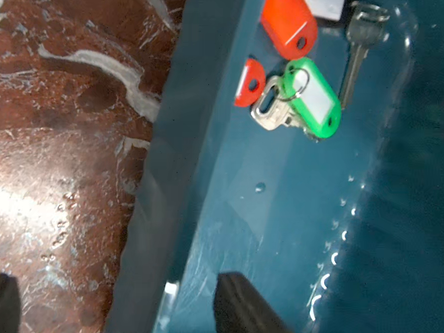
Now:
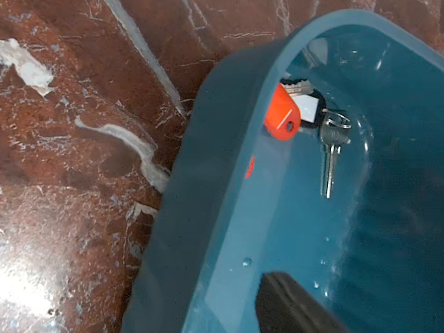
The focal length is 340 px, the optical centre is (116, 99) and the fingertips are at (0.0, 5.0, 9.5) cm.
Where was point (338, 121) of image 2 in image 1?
[372, 14]
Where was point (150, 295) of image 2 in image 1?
[139, 239]
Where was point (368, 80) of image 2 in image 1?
out of view
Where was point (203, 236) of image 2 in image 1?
[184, 172]
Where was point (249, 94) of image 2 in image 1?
out of view
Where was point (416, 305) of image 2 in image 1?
out of view
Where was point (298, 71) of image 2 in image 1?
out of view
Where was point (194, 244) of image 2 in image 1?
[176, 182]
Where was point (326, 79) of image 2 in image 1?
out of view
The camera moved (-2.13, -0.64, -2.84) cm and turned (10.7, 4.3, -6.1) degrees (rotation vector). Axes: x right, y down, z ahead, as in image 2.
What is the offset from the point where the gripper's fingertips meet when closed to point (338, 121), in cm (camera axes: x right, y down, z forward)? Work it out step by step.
Match in image 1: (372, 14)
Lens distortion: small, but non-square pixels can throw off triangulation
Estimated depth ≈ 21.7 cm
Right of the camera ≈ 14.3 cm
Down from the camera ≈ 1.3 cm
From the fingertips = (right, down, depth) - fingertips = (14.3, 1.3, 21.7) - (0.0, 5.0, 9.5) = (14.3, -3.7, 12.2) cm
Between the fingers? no
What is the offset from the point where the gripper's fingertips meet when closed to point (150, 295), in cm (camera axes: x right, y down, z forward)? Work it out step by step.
Match in image 1: (139, 239)
Lens distortion: small
With the camera's turn undone = (139, 239) rotated by (-10.7, -4.3, 6.1) degrees = (94, 321)
Parallax in x = 94 - 150 = -56 px
Pixels from centre = 94 - 116 = -22 px
Depth = (focal length · move right - pixels from centre · move ahead) / parallax = (340 · (-2.13) - (-22) · (-2.84)) / (-56) = (-724.2 - 62.48) / (-56) = -786.68 / (-56) = 14.0 cm
Right of the camera ≈ 1.4 cm
Down from the camera ≈ 7.6 cm
From the fingertips = (right, down, depth) - fingertips = (1.4, 7.6, 14.0) - (0.0, 5.0, 9.5) = (1.4, 2.6, 4.5) cm
Between the fingers? no
